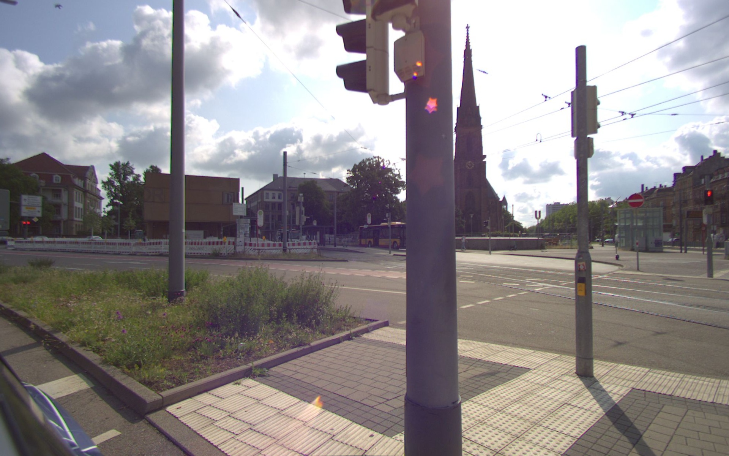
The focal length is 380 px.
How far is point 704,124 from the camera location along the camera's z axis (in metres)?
3.52

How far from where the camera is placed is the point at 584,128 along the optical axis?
5.33ft

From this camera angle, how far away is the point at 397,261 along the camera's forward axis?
72.1ft

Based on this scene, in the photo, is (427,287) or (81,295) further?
(427,287)

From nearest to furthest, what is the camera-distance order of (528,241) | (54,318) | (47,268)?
1. (54,318)
2. (47,268)
3. (528,241)

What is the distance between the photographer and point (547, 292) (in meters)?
9.85

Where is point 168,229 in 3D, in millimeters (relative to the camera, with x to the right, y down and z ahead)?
(-20498, 309, 40715)

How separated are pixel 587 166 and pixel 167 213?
4098 centimetres

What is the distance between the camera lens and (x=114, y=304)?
706 centimetres

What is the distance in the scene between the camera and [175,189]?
3777cm

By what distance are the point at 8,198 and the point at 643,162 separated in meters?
20.1

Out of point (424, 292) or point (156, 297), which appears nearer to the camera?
point (156, 297)

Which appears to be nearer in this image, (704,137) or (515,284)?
(704,137)

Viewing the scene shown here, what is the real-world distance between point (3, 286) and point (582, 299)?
46.8ft

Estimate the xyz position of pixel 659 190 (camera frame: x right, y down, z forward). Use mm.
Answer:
(1248, -145, 1574)

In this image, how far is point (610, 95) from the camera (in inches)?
60.7

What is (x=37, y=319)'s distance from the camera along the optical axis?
19.6 ft

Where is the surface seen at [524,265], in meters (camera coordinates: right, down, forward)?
(8.21, 1.87, 18.73)

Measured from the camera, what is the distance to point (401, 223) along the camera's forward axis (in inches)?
1560

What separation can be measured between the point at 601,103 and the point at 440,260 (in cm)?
2227

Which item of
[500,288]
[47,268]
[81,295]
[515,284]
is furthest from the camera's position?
[47,268]

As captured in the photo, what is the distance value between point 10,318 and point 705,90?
9.69 meters

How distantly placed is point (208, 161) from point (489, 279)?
9752 millimetres
